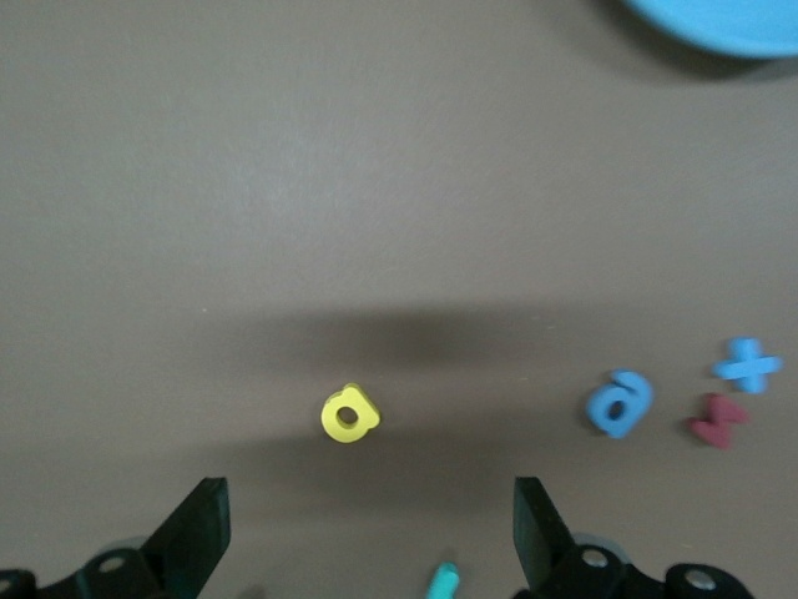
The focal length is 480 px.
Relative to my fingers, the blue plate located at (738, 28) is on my right.
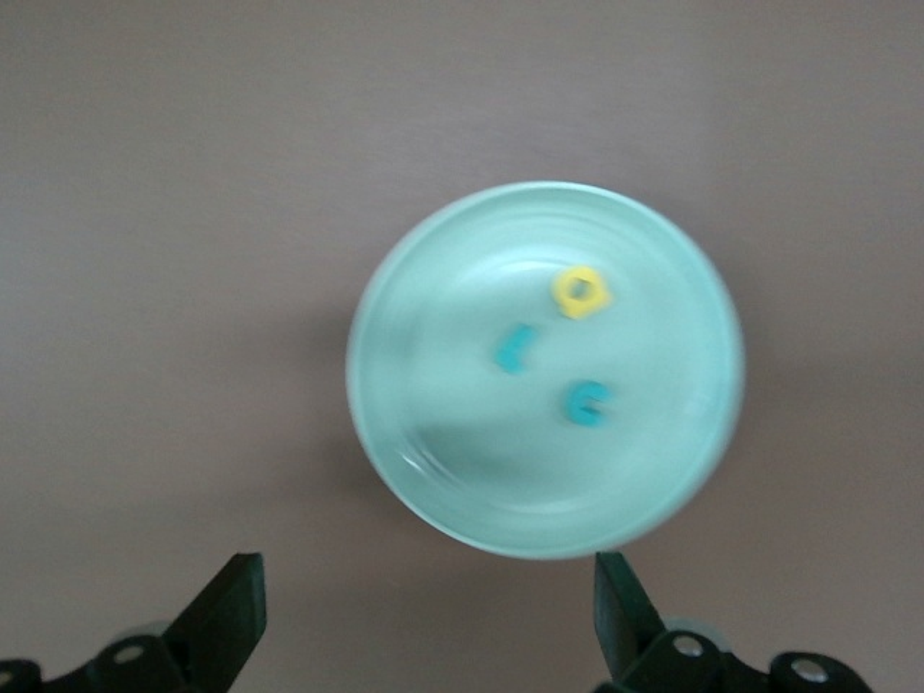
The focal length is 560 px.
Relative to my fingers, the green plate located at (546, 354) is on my right.
